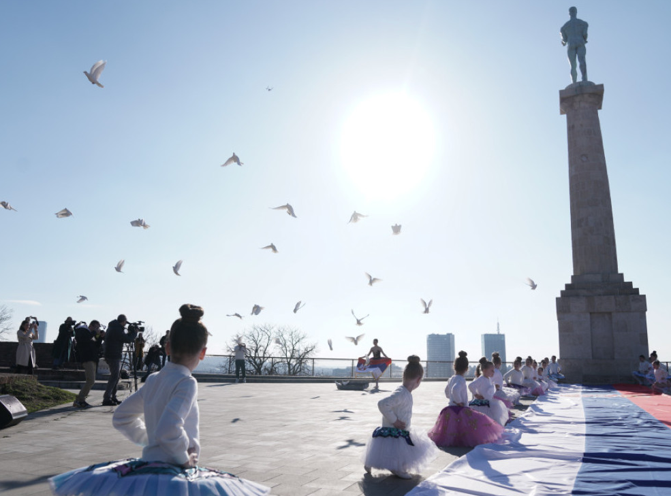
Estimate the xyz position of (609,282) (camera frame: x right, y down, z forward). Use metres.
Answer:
(13.81, 1.72, 24.43)

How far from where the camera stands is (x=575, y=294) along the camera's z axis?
24.5 meters

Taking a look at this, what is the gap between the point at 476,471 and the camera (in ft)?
19.6

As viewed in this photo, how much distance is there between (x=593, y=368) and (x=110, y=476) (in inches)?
1002

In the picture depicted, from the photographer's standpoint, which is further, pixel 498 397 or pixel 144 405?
pixel 498 397

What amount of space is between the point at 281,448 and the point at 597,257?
2289 cm

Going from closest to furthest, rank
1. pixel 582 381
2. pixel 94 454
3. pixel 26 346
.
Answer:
pixel 94 454 < pixel 26 346 < pixel 582 381

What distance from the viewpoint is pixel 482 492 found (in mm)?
5057

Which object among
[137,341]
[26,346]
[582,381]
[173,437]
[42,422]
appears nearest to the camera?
[173,437]

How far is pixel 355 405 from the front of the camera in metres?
13.7

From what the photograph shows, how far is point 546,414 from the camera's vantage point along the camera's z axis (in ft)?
39.7

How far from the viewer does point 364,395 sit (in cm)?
1767

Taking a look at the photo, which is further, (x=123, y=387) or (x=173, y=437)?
(x=123, y=387)

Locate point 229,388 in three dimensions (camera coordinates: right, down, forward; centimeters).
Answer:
(-408, 546, 1883)

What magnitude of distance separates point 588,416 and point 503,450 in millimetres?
5243

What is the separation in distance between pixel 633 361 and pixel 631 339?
3.44 feet

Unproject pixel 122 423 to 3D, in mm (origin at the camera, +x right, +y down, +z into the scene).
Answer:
(-1340, 1106, 3065)

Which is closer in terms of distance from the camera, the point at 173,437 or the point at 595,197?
the point at 173,437

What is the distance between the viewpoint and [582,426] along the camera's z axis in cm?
995

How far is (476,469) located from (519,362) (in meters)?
11.3

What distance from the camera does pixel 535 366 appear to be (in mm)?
19569

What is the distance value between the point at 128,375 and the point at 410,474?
54.0ft

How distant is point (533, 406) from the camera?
13.7m
